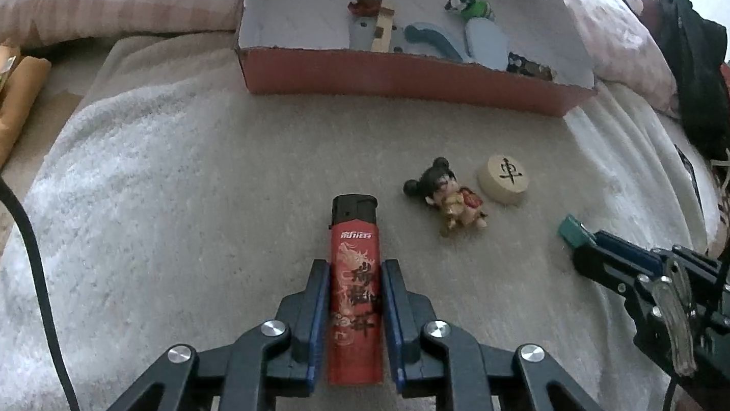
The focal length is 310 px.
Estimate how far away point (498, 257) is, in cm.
14.7
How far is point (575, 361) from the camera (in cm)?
11.4
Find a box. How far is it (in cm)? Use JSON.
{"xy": [398, 82], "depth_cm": 19.1}
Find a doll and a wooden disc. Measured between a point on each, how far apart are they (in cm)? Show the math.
Doll: at (451, 197), depth ≈ 14.2 cm
Wooden disc: at (505, 178), depth ≈ 16.4 cm
Offset across the image ≈ 4.2 cm
Depth offset = 16.4 - 14.2 = 2.2 cm
Distance = √(offset across the image² + depth offset²) = √(4.2² + 2.2²) = 4.7 cm
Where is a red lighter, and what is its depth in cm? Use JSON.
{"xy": [355, 295], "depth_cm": 11.1}
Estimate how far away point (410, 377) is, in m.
0.066
